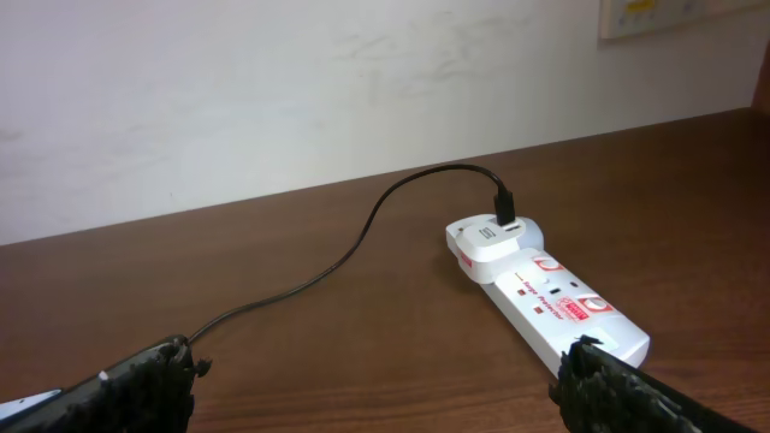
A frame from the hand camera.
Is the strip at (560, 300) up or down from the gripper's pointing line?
down
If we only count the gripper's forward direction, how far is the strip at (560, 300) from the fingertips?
17.1 cm
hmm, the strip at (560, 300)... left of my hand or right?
right
